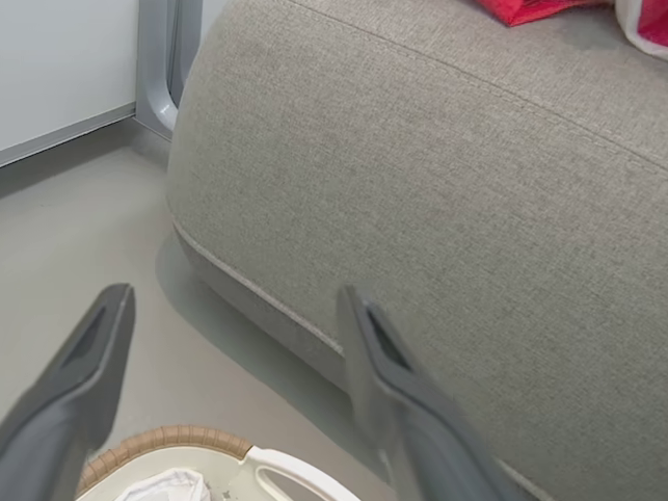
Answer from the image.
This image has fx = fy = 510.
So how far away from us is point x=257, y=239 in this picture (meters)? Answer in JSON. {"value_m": 0.402}
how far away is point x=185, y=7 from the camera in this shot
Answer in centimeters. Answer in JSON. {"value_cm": 64.7}
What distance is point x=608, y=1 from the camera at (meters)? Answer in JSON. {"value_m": 0.369}
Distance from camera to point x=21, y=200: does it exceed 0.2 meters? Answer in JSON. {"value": true}
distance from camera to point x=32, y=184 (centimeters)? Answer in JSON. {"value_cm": 58.9}
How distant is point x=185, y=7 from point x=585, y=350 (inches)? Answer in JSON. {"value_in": 23.7}
